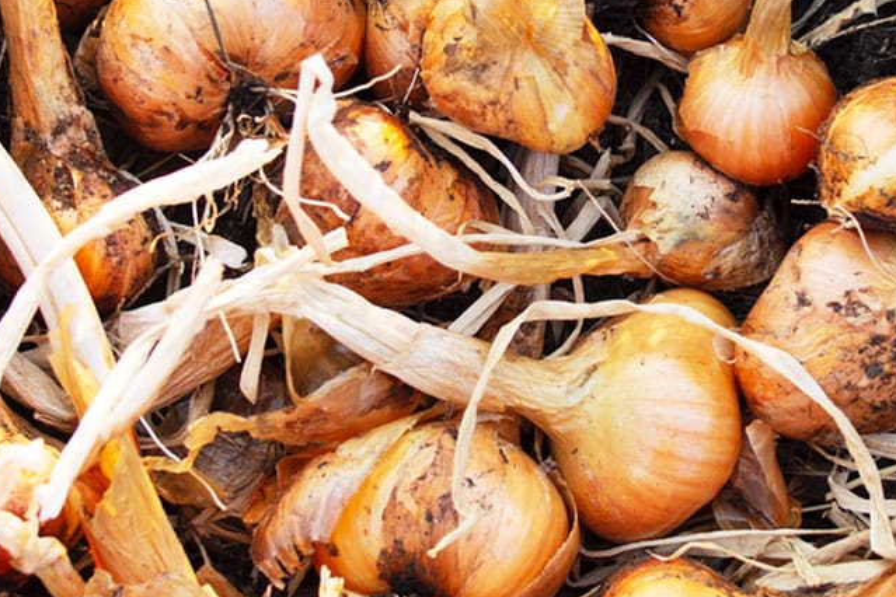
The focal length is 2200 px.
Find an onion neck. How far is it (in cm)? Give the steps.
Location: (435, 355)
Opposite edges: (282, 294), (572, 408)
Span in pixels = √((572 − 282)² + (408 − 294)²) = 312 px
Physical span ≈ 7.0 cm
Distance = focal length × physical span / span in pixels = 2200 × 7.0 / 312 = 49.4 cm
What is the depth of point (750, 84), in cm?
51.1
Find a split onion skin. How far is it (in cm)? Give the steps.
Location: (426, 520)
Opposite edges: (271, 505), (578, 536)
Span in pixels = √((578 − 271)² + (536 − 505)²) = 309 px
Physical span ≈ 6.9 cm
Distance = focal length × physical span / span in pixels = 2200 × 6.9 / 309 = 49.1 cm
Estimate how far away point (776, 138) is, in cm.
51.3
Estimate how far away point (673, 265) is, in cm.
52.1
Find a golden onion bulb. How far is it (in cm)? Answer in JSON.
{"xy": [218, 31], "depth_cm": 50.7}
